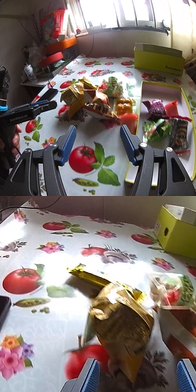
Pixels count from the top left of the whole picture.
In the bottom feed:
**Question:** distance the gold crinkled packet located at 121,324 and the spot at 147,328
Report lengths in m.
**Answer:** Best guess: 0.027 m.

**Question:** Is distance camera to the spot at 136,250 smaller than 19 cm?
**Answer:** no

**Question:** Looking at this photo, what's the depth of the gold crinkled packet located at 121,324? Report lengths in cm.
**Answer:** It's 17.3 cm away.

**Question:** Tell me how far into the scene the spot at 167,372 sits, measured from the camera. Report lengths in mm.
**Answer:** I'd estimate 195 mm.

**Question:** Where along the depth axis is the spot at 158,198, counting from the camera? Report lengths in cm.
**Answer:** Close to 61.9 cm.

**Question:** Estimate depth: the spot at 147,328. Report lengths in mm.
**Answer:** Close to 177 mm.

